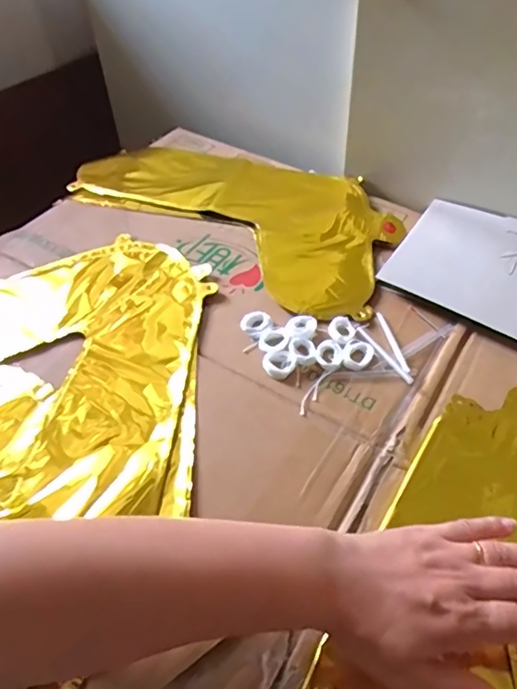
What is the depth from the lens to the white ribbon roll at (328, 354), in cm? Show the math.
Opposite edges: (328, 339), (328, 369)
True span across the line of sight ≈ 2.7 cm
Span in pixels = 369 − 339 = 30 px
Focal length ≈ 550 px
Distance = focal length × true span / span in pixels = 550 × 2.7 / 30 = 49.5 cm
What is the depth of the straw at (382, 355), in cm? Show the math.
Opposite edges: (356, 329), (412, 383)
True span across the line of sight ≈ 7.0 cm
Span in pixels = √((412 − 356)² + (383 − 329)²) = 78 px
Distance = focal length × true span / span in pixels = 550 × 7.0 / 78 = 49.4 cm
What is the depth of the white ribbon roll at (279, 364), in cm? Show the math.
Opposite edges: (262, 364), (296, 364)
True span across the line of sight ≈ 3.0 cm
Span in pixels = 296 − 262 = 34 px
Distance = focal length × true span / span in pixels = 550 × 3.0 / 34 = 48.5 cm
